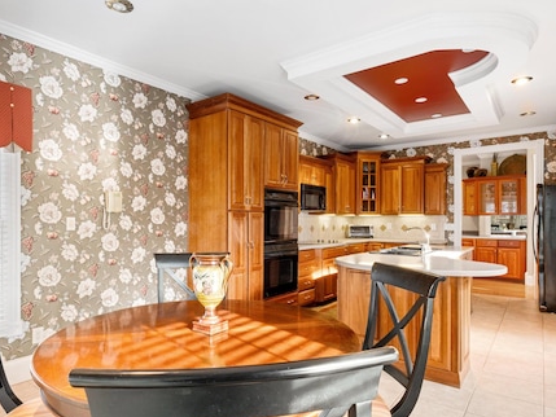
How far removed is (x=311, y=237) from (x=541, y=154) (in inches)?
137

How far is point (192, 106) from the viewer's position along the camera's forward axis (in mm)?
3921

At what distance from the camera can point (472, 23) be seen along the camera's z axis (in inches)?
102

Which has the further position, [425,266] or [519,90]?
[519,90]

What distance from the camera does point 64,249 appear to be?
9.43 ft

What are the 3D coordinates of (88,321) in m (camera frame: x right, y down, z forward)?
(-0.84, 0.50, 1.59)

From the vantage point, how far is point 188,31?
2768 millimetres

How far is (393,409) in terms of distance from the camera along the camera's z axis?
1499 millimetres

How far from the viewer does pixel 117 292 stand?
10.6ft

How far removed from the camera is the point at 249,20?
262 cm

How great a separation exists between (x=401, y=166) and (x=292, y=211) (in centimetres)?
279

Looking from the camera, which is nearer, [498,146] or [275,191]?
[275,191]

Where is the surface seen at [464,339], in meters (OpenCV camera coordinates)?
(1.41, 1.00, 2.89)

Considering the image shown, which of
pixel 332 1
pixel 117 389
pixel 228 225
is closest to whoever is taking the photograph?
pixel 117 389

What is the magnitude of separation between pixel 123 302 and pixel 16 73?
200 cm

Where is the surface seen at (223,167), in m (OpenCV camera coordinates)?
(-0.55, -0.40, 3.70)

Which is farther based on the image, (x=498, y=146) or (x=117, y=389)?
(x=498, y=146)

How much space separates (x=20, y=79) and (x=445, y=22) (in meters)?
3.00

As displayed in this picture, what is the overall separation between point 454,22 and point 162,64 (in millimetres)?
2287

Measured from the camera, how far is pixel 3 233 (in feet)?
8.49

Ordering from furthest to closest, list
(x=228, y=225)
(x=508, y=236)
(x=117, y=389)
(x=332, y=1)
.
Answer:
(x=508, y=236)
(x=228, y=225)
(x=332, y=1)
(x=117, y=389)

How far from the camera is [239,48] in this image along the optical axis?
9.92 feet

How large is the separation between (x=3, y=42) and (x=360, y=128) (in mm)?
4389
